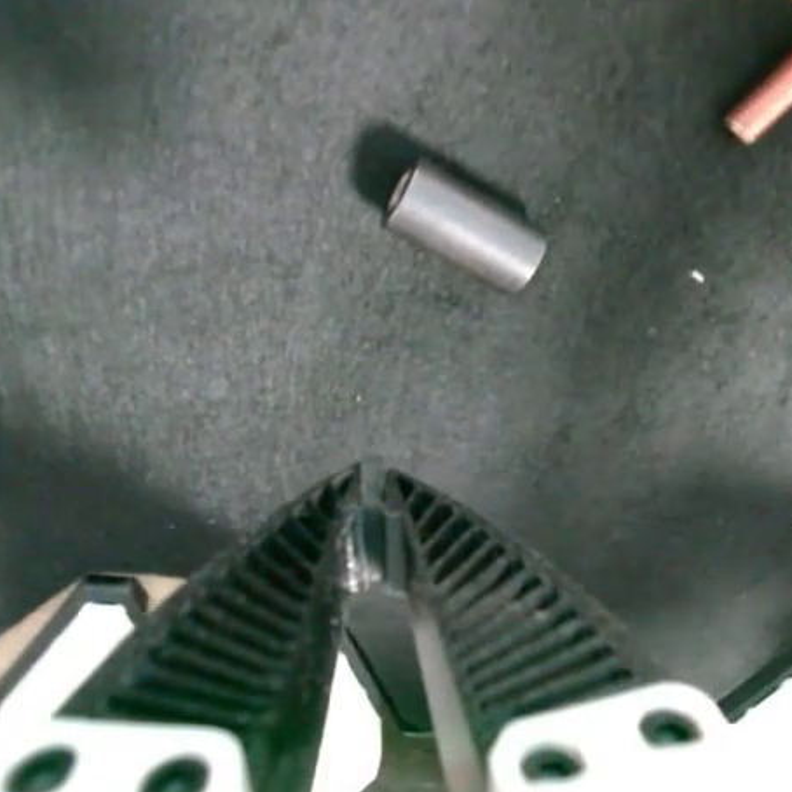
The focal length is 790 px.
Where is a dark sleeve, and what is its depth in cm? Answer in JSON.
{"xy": [466, 227], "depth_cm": 17.5}
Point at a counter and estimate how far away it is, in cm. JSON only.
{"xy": [121, 320], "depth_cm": 19.0}
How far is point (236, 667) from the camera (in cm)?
8.7
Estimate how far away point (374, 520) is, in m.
0.115
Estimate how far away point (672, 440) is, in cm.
21.1
